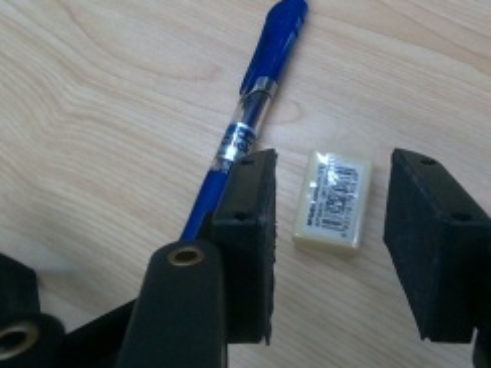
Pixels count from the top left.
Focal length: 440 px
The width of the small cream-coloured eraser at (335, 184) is 2 centimetres.
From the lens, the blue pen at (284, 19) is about 18 centimetres away.
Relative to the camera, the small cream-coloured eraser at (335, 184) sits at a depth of 15 centimetres.
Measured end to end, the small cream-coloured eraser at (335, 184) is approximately 3 centimetres.
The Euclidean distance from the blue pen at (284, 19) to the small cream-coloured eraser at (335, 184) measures 8 centimetres.
